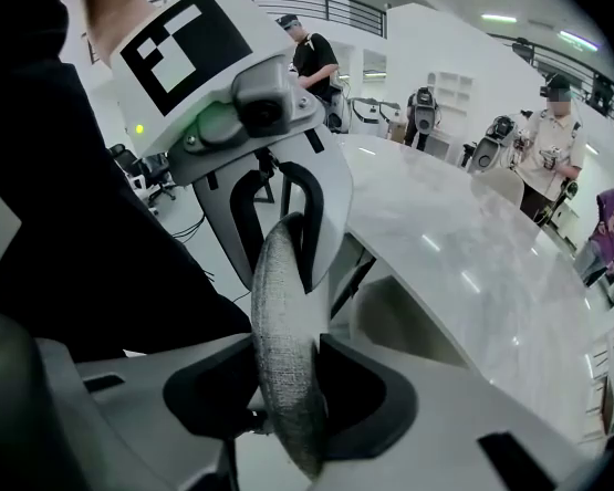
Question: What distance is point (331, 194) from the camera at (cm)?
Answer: 12 centimeters

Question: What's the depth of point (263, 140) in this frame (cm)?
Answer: 11 centimeters

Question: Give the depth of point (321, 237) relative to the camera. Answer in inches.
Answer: 5 inches

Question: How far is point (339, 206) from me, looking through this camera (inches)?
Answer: 5 inches

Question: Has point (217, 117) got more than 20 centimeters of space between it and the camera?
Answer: nope

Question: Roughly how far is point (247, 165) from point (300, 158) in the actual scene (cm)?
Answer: 4 centimeters

